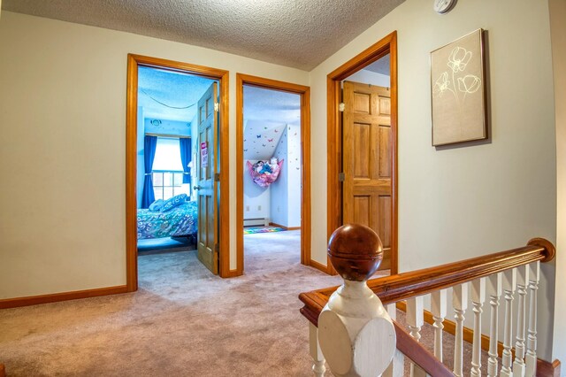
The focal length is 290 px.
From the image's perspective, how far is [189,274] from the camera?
2.96 meters

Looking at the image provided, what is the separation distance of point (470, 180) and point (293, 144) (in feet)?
16.4

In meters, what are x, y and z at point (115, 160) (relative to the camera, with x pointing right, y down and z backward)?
(-1.45, -0.24, -2.46)

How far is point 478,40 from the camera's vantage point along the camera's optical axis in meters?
1.59

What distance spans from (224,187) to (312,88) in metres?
1.55

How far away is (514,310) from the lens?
1.44 meters

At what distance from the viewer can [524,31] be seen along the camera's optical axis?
4.66 feet

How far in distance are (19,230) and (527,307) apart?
10.9 feet

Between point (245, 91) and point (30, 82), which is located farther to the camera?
point (245, 91)

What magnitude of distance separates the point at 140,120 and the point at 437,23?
530cm

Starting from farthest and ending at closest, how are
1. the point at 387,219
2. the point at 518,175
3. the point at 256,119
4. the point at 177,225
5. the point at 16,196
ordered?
the point at 256,119
the point at 177,225
the point at 387,219
the point at 16,196
the point at 518,175

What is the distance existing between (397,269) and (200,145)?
2.59 meters

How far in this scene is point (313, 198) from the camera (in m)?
3.31

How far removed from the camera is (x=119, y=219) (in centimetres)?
248

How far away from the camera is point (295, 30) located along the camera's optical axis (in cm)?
246

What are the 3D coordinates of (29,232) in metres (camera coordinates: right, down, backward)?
(-1.98, 0.34, -2.23)

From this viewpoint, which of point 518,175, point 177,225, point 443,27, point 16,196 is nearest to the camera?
point 518,175

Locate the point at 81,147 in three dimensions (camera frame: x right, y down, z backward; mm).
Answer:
(-1667, -341, -2363)

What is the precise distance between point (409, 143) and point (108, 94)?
249 centimetres

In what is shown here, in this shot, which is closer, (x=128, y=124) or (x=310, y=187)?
(x=128, y=124)

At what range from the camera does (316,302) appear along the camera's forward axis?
0.59 m

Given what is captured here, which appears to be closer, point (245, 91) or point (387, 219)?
point (387, 219)

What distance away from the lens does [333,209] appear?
2.98m
